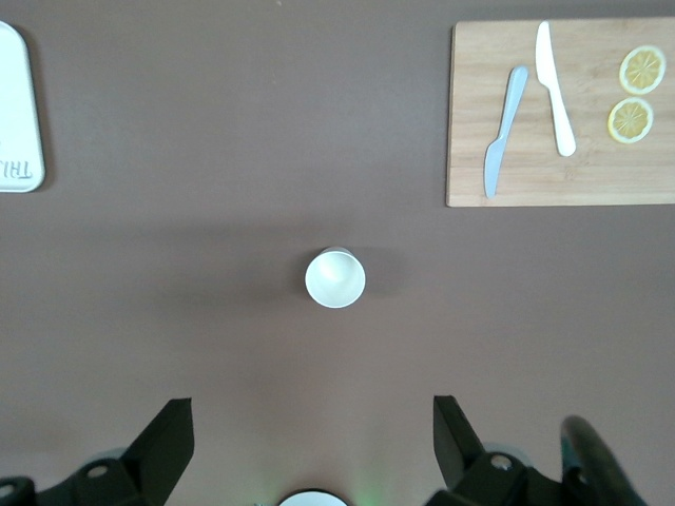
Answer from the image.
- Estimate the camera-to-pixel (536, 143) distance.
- 21.9 inches
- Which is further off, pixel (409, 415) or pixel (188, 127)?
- pixel (409, 415)
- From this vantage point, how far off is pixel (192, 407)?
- 25.8 inches
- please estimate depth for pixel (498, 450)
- 26.5 inches
